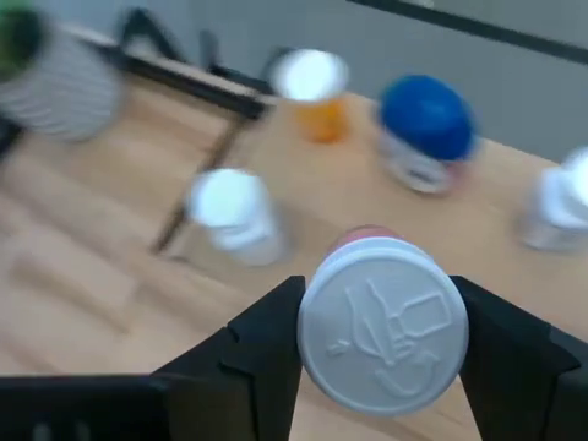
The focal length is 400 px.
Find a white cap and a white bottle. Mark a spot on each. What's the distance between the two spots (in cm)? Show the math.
White cap: pixel (382, 336), depth: about 8.8 cm
White bottle: pixel (229, 203), depth: about 24.7 cm
Offset in the image plane: about 8.7 cm
Depth offset = 24.7 - 8.8 = 15.9 cm
Straight-line distance = sqrt(offset in the image plane^2 + depth offset^2) = sqrt(8.7^2 + 15.9^2) = 18.1 cm
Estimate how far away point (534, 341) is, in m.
0.068
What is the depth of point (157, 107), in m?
0.573
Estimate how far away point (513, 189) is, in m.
0.309
